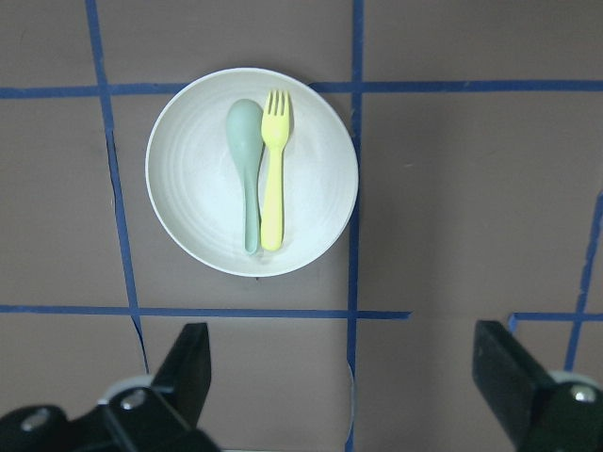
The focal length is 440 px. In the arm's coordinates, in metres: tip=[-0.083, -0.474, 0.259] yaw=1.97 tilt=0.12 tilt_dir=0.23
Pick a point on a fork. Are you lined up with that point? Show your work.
Fork: at (275, 118)
Spot straight below the gripper: (332, 172)
Offset right in the image: about -0.052 m
Offset up in the image: about 0.052 m
Image right, in the arm's axes = (cos(yaw), sin(yaw)) = (cos(1.97), sin(1.97)) = (-0.389, 0.921)
Image up, in the arm's axes = (-sin(yaw), cos(yaw)) = (-0.921, -0.389)
Move = offset right * image right + offset up * image up = -0.052 * (-0.389, 0.921) + 0.052 * (-0.921, -0.389) = (-0.028, -0.068) m
Target = tip + move = (-0.083, -0.474) + (-0.028, -0.068) = (-0.111, -0.542) m
Length of the move = sqrt((-0.028)^2 + (-0.068)^2) = 0.074 m
Lined up (within 0.02 m)? 0.074 >= 0.02, so no
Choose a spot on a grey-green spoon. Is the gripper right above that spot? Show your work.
Grey-green spoon: at (243, 118)
Spot straight below the gripper: (332, 172)
Offset right in the image: about -0.082 m
Offset up in the image: about 0.053 m
Image right, in the arm's axes = (cos(yaw), sin(yaw)) = (cos(1.97), sin(1.97)) = (-0.389, 0.921)
Image up, in the arm's axes = (-sin(yaw), cos(yaw)) = (-0.921, -0.389)
Move = offset right * image right + offset up * image up = -0.082 * (-0.389, 0.921) + 0.053 * (-0.921, -0.389) = (-0.017, -0.096) m
Target = tip + move = (-0.083, -0.474) + (-0.017, -0.096) = (-0.100, -0.570) m
Length of the move = sqrt((-0.017)^2 + (-0.096)^2) = 0.097 m
Lined up (within 0.02 m)? 0.097 >= 0.02, so no
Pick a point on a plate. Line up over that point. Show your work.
Plate: at (193, 185)
Spot straight below the gripper: (332, 172)
Offset right in the image: about -0.138 m
Offset up in the image: about -0.013 m
Image right, in the arm's axes = (cos(yaw), sin(yaw)) = (cos(1.97), sin(1.97)) = (-0.389, 0.921)
Image up, in the arm's axes = (-sin(yaw), cos(yaw)) = (-0.921, -0.389)
Move = offset right * image right + offset up * image up = -0.138 * (-0.389, 0.921) + (-0.013) * (-0.921, -0.389) = (0.066, -0.122) m
Target = tip + move = (-0.083, -0.474) + (0.066, -0.122) = (-0.017, -0.596) m
Length of the move = sqrt(0.066^2 + (-0.122)^2) = 0.139 m
Lined up before the move (within 0.02 m)? 0.139 >= 0.02, so no
